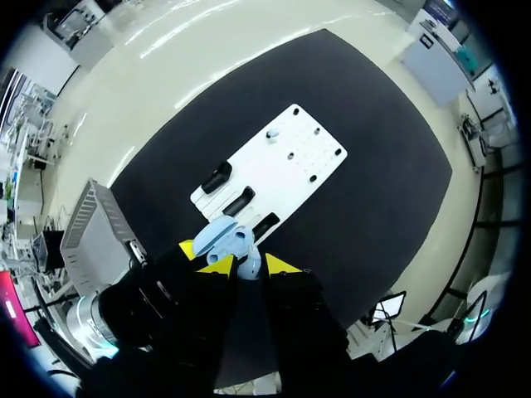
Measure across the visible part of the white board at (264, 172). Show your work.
True size ~ 15.9 cm
Edge pixels: (241, 147), (298, 207)
Apparent size = sqrt((298 - 241)**2 + (207 - 147)**2) = 83 px
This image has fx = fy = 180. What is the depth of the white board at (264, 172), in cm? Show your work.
Depth = focal length * true size / apparent size = 180 * 15.9 / 83 = 34.5 cm
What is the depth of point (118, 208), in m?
0.341
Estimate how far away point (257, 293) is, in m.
0.310
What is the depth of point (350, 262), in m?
0.308
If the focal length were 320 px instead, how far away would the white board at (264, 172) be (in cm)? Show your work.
Depth = focal length * true size / apparent size = 320 * 15.9 / 83 = 61.3 cm
